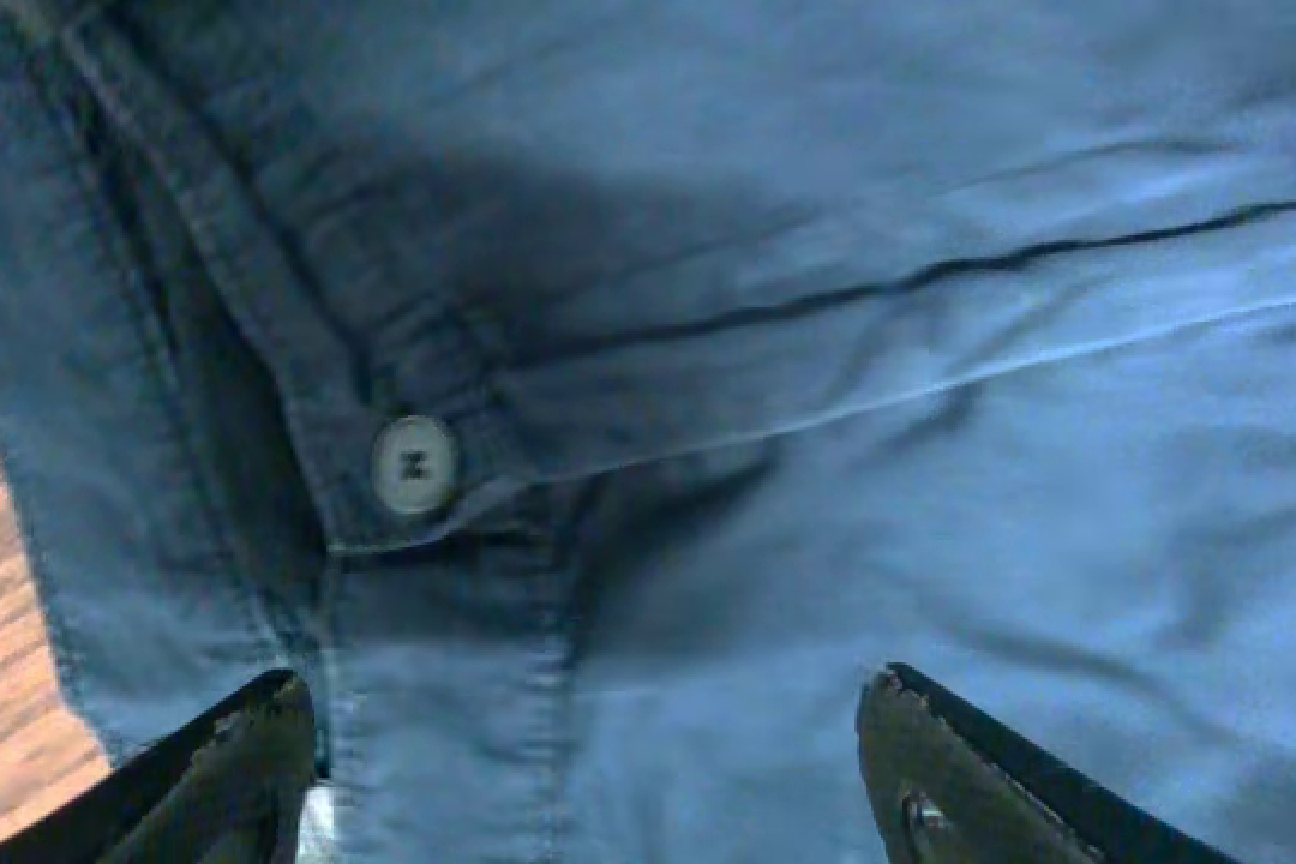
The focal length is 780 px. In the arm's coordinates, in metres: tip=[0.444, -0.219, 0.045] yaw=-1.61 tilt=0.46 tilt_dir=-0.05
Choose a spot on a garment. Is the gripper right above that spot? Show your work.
Garment: at (848, 286)
Spot straight below the gripper: (581, 619)
Error right in the picture ≈ 0.050 m
Error up in the picture ≈ 0.062 m
Picture right, in the arm's axes = (cos(yaw), sin(yaw)) = (cos(-1.61), sin(-1.61)) = (-0.039, -0.999)
Picture up, in the arm's axes = (-sin(yaw), cos(yaw)) = (0.999, -0.039)
Move = error right × picture right + error up × picture up = 0.050 × (-0.039, -0.999) + 0.062 × (0.999, -0.039) = (0.060, -0.052) m
Goal = tip + move = (0.444, -0.219) + (0.060, -0.052) = (0.504, -0.271) m
Distance to move = √(0.060² + (-0.052)²) = 0.079 m
Lined up (within 0.02 m)? 0.079 ≥ 0.02, so no
